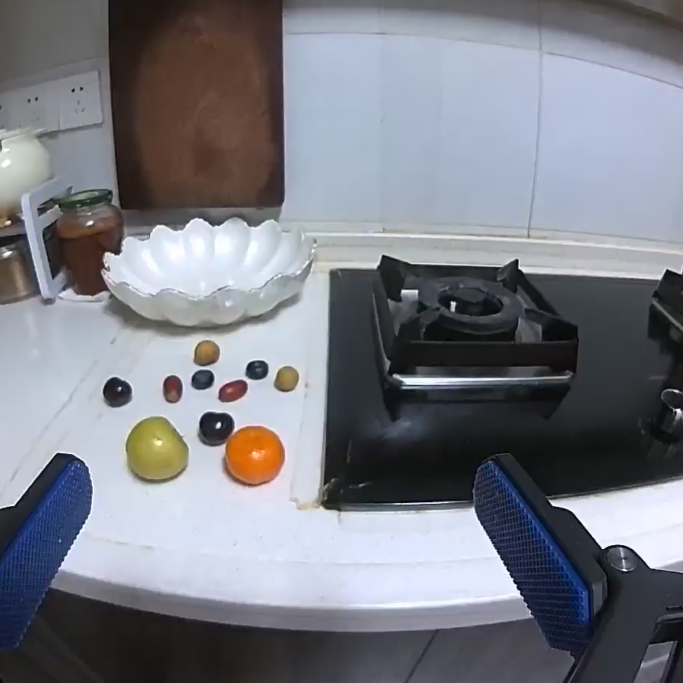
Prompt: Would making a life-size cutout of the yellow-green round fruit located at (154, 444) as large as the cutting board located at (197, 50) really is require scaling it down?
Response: no

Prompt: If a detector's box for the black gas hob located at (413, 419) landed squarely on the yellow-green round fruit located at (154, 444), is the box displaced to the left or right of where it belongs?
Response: left

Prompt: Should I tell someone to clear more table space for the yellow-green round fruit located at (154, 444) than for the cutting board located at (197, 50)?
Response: no

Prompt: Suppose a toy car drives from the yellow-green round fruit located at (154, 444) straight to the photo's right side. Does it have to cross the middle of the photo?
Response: yes

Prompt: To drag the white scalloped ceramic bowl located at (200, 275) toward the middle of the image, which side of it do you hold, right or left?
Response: right

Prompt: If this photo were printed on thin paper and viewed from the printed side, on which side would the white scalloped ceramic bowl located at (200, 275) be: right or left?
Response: left

